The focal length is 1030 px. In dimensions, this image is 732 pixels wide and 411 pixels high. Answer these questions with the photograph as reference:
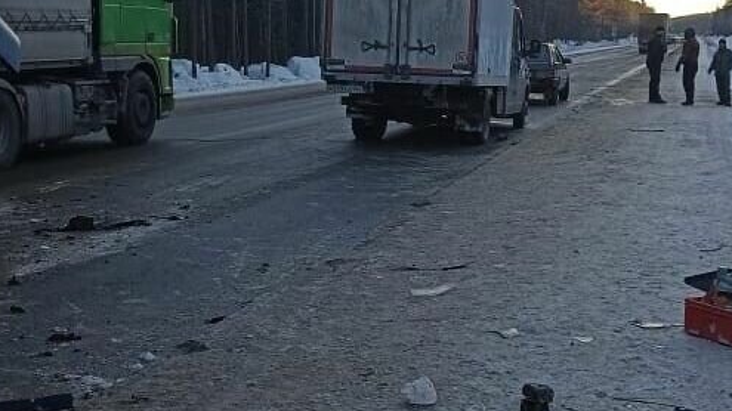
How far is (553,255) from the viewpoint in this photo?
8.35 m

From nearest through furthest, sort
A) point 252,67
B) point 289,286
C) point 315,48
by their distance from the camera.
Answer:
point 289,286 < point 252,67 < point 315,48

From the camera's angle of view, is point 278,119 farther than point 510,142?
Yes

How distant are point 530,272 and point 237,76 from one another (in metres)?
36.6

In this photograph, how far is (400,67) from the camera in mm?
16382

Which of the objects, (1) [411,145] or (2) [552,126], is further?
(2) [552,126]

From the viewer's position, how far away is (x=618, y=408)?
497cm

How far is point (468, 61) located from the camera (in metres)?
16.1

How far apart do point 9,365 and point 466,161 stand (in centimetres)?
989

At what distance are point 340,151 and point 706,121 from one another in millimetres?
9371

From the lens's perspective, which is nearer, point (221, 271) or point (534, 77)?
point (221, 271)

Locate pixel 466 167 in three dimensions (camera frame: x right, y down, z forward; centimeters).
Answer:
(136, -51, 1401)

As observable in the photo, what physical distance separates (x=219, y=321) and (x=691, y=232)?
4770 mm

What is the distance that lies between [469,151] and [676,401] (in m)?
11.1

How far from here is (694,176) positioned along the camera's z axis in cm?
1296

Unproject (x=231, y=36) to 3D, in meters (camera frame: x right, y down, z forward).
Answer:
(-7.84, -9.87, 59.82)

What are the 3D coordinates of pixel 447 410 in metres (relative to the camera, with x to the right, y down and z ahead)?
(0.38, 0.96, 4.94)

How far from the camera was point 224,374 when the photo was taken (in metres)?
5.41

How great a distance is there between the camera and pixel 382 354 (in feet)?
19.0

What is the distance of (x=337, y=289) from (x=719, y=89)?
2100 cm

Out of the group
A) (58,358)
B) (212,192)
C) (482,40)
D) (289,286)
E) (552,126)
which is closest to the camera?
(58,358)

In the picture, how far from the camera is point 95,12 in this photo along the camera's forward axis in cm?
1468

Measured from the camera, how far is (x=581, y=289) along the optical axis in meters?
7.23
